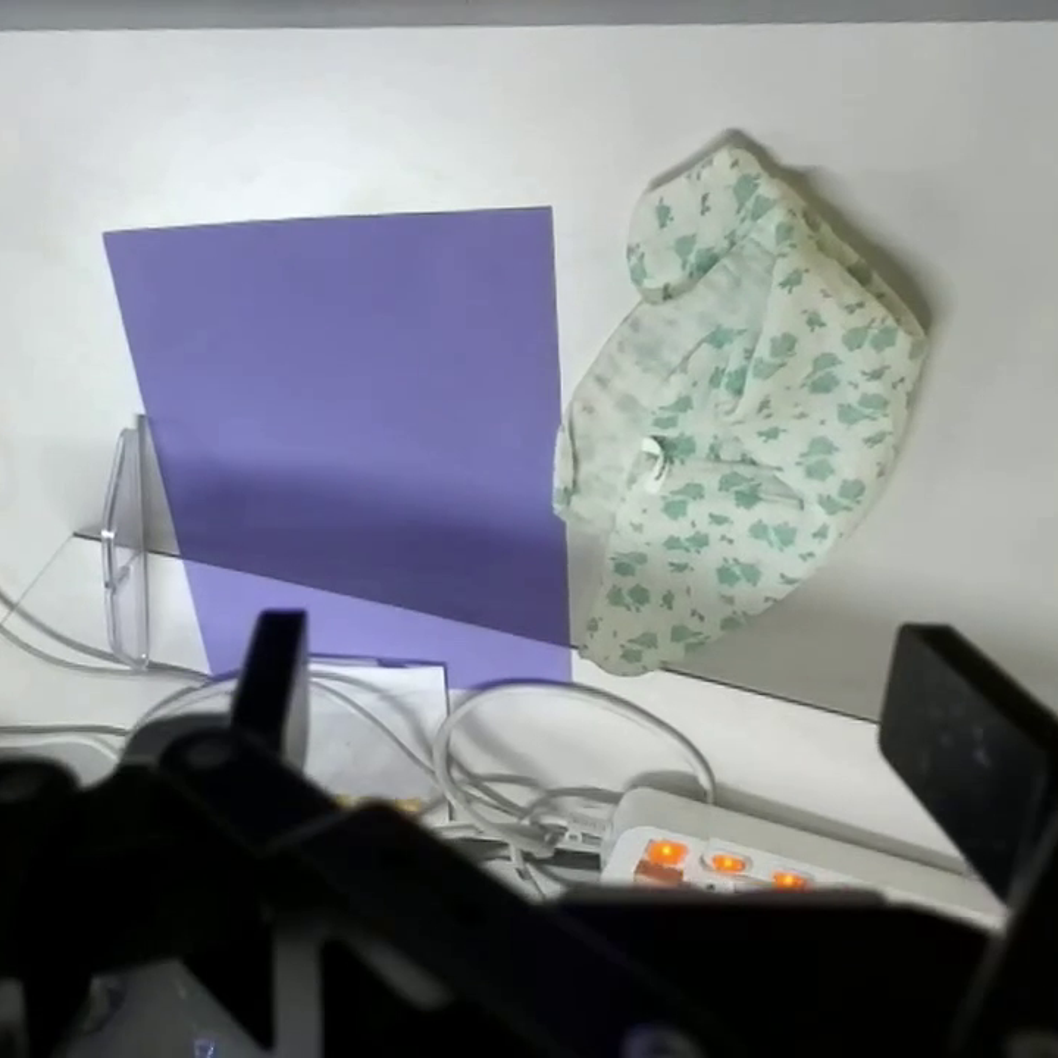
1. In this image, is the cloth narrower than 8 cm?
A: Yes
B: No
B: No
